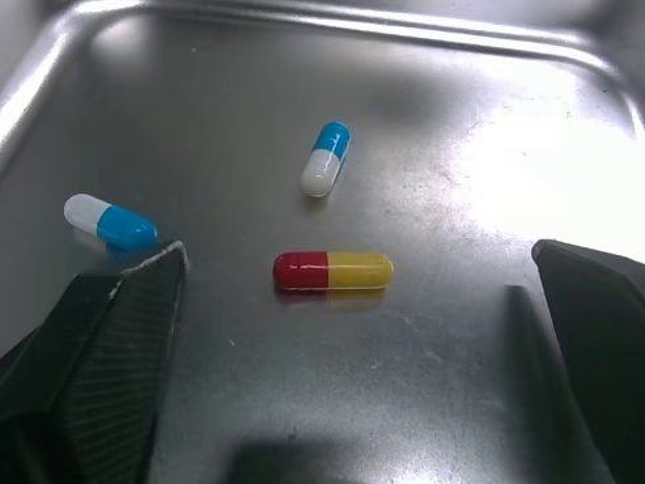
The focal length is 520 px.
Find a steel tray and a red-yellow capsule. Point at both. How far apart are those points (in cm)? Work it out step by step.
Steel tray: at (548, 30), depth ≈ 14.5 cm
Red-yellow capsule: at (298, 270), depth ≈ 10.0 cm
Offset across the image ≈ 9.3 cm
Depth offset = 14.5 − 10.0 = 4.5 cm
Distance = √(offset across the image² + depth offset²) = √(9.3² + 4.5²) = 10.3 cm
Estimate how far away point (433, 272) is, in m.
0.105
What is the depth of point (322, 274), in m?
0.100
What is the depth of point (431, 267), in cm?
10.6
